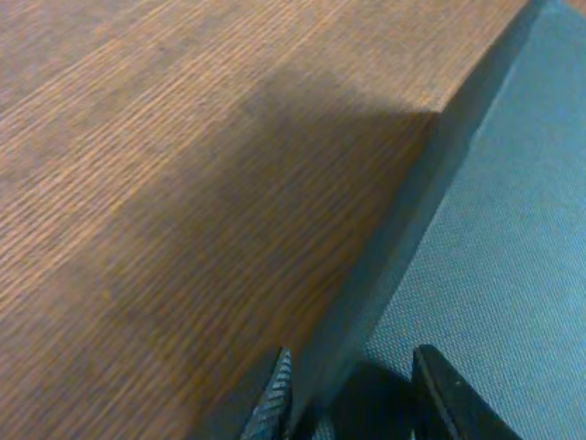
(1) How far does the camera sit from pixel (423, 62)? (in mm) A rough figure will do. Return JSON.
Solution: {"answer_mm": 234}
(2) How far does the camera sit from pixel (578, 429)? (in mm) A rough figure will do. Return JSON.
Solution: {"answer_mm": 101}
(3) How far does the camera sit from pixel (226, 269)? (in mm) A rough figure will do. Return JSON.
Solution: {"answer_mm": 185}
